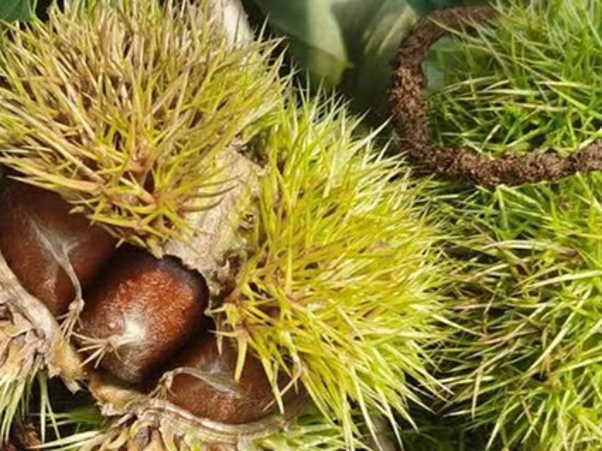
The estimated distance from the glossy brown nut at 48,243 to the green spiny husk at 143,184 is 1.8 cm.
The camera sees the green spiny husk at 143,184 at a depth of 29.5 cm.
